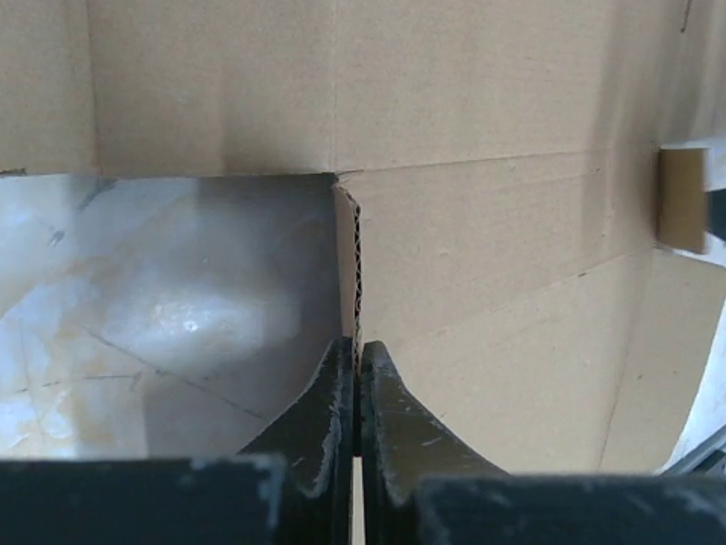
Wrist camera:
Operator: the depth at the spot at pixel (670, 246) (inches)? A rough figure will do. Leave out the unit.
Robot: 14
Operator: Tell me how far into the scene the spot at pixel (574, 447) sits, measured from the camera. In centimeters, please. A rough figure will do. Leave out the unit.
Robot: 36
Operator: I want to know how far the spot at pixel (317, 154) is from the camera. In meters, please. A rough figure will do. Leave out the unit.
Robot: 0.17
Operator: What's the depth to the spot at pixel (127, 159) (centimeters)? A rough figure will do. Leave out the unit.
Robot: 14
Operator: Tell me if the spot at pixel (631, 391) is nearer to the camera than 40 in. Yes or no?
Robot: Yes.
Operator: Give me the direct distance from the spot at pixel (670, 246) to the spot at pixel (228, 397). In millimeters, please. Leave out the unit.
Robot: 283
